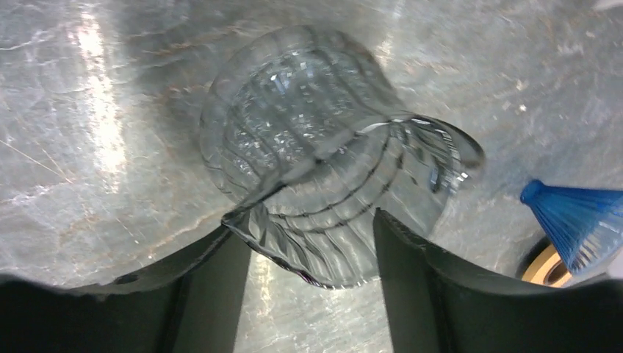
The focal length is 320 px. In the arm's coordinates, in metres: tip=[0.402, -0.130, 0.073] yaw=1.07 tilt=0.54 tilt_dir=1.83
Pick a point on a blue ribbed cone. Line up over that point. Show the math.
Blue ribbed cone: pixel (578, 213)
Spot straight below the gripper: (273, 161)
Error right in the picture ≈ 0.265 m
Error up in the picture ≈ -0.080 m
Picture right, in the arm's axes = (cos(yaw), sin(yaw)) = (cos(1.07), sin(1.07)) = (0.480, 0.877)
Picture up, in the arm's axes = (-sin(yaw), cos(yaw)) = (-0.877, 0.480)
Move = error right · picture right + error up · picture up = 0.265 · (0.480, 0.877) + (-0.080) · (-0.877, 0.480) = (0.197, 0.194) m
New position = tip + move = (0.402, -0.130) + (0.197, 0.194) = (0.599, 0.064) m
Distance to move = √(0.197² + 0.194²) = 0.276 m
Lined up before the move (within 0.02 m)? 0.276 ≥ 0.02, so no
